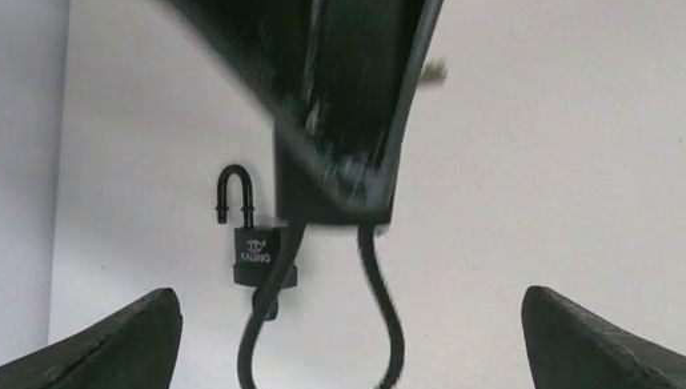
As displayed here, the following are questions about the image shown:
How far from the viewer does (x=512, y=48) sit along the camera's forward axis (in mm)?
371

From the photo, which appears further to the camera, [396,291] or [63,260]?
[63,260]

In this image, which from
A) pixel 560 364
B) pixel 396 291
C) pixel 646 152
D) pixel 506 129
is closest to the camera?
pixel 560 364

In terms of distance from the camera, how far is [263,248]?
1.513 feet

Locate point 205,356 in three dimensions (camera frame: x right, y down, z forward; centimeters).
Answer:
(-13.1, 15.6, 54.4)

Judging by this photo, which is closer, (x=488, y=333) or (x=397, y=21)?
(x=397, y=21)

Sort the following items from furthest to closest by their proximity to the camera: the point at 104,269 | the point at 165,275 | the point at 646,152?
the point at 104,269 > the point at 165,275 > the point at 646,152

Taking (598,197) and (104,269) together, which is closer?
(598,197)

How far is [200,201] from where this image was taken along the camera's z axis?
528 millimetres

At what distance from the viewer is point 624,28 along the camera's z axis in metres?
0.335

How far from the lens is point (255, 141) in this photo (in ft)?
1.599

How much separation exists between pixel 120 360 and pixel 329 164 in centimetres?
6.6

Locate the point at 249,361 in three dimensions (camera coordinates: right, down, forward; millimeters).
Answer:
(-83, 150, 506)

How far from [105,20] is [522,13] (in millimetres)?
405

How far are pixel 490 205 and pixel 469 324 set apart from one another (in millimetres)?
87

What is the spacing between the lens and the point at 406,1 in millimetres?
123

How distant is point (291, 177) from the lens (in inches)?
5.98

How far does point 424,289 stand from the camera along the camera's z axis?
41.8 cm

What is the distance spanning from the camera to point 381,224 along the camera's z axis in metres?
0.157

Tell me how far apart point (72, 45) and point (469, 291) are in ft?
1.553

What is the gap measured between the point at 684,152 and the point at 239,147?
0.334 m

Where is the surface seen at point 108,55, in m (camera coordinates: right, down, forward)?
(-0.229, -0.135, 0.575)

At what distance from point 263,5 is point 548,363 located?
0.100 meters
